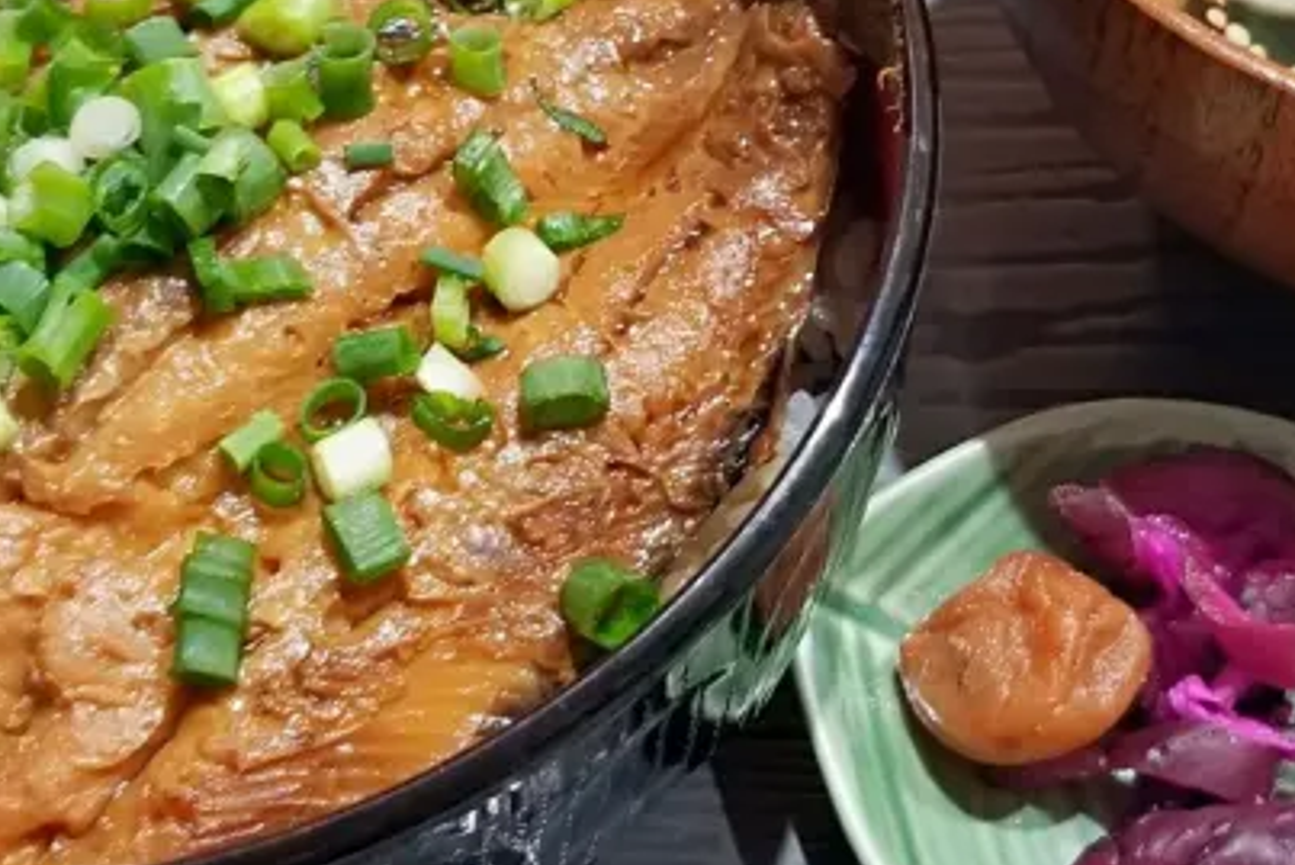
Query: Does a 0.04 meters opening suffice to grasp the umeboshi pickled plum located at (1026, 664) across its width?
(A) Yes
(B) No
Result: A
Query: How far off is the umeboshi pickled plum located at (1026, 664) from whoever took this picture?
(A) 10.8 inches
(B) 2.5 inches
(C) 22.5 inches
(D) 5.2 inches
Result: A
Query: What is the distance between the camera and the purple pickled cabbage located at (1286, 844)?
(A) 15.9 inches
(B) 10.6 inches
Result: B
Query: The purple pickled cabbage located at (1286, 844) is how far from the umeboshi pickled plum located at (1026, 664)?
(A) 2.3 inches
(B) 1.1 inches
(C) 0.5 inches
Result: B
